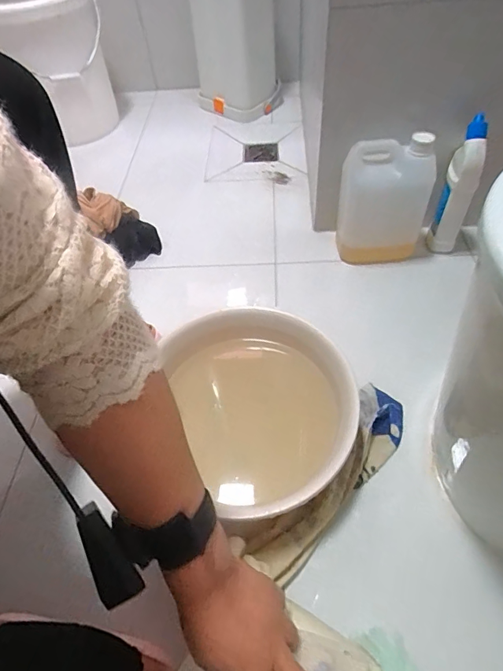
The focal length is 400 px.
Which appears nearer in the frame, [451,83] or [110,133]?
[451,83]

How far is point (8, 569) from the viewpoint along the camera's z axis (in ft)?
1.69

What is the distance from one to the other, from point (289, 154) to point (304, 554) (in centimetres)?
96.3

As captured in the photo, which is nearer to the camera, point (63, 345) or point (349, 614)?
point (63, 345)

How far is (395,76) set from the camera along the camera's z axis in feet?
3.08

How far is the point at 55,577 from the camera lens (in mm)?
527

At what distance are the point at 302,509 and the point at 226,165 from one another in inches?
37.74

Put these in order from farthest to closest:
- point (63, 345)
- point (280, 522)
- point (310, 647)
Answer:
point (280, 522) > point (310, 647) > point (63, 345)

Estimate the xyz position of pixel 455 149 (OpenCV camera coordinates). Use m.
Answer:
(0.361, -0.329, 0.709)

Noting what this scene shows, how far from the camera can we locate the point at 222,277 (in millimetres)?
917

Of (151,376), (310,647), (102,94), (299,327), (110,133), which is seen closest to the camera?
(151,376)

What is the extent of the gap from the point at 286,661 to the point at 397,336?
60.4 cm

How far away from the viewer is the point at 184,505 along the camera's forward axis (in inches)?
10.83

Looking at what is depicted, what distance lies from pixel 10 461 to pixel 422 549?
0.58 m

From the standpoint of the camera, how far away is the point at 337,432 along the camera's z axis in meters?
0.52

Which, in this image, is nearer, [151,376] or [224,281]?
[151,376]

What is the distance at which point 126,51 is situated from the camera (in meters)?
1.25

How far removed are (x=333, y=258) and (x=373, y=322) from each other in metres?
0.16

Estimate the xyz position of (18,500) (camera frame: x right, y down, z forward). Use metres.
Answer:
(-0.329, 0.233, 0.564)

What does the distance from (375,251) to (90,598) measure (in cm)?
75.8

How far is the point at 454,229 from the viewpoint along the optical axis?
0.78 m

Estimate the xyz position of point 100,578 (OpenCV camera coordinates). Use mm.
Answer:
(-109, 175, 289)

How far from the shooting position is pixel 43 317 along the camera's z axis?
0.660 ft
